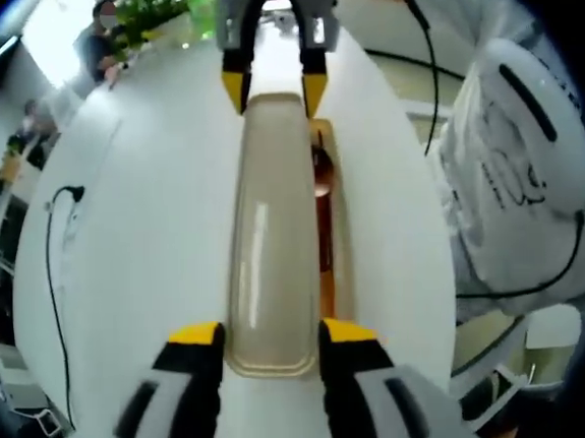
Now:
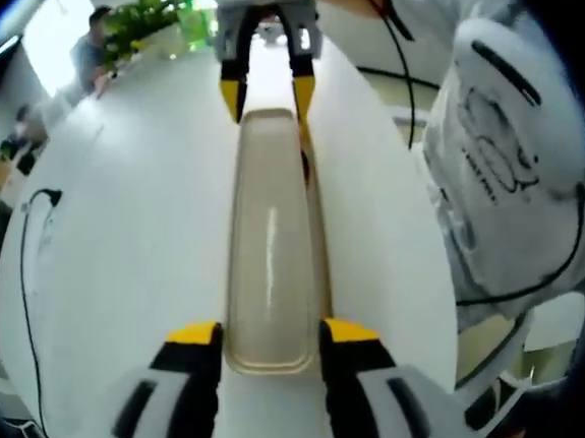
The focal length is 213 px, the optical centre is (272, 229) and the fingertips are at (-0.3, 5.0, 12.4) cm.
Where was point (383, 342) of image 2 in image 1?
[381, 343]
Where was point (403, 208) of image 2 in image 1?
[414, 210]
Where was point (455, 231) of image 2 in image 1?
[463, 231]
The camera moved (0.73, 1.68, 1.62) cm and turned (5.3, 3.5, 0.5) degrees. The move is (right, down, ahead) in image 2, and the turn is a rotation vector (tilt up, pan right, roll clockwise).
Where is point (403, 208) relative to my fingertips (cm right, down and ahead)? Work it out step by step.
Same point in image 1: (414, 210)
Lens distortion: significant, but it mostly cancels in the depth
With the camera's turn undone = (414, 210) rotated by (-5.3, -3.5, -0.5) degrees = (395, 229)
Disparity in y = 229 - 208 = 21 px
Pixels from centre = 229 - 229 = 0 px
Depth = (focal length × move down - pixels from centre × move ahead) / disparity = (213 × 1.68 - 0 × 1.62) / 21 = (357.84 - 0) / 21 = 357.84 / 21 = 17.0 cm
Right of the camera ≈ 12.1 cm
Down from the camera ≈ -1.9 cm
From the fingertips = (right, down, depth) - fingertips = (12.1, -1.9, 17.0) - (-0.3, 5.0, 12.4) = (12.4, -6.9, 4.6) cm
Between the fingers? no
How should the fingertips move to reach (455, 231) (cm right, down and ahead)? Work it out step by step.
Same point in image 1: (463, 231)
Lens distortion: significant, but it mostly cancels in the depth
With the camera's turn undone = (463, 231) rotated by (-5.3, -3.5, -0.5) degrees = (442, 249)
Disparity in y = 249 - 231 = 18 px
Pixels from centre = 249 - 229 = 20 px
Depth = (focal length × move down - pixels from centre × move ahead) / disparity = (213 × 1.68 - 20 × 1.62) / 18 = (357.84 - 32.4) / 18 = 325.44 / 18 = 18.1 cm
Right of the camera ≈ 21.3 cm
Down from the camera ≈ 0.2 cm
From the fingertips = (right, down, depth) - fingertips = (21.3, 0.2, 18.1) - (-0.3, 5.0, 12.4) = (21.6, -4.8, 5.7) cm
Between the fingers? no
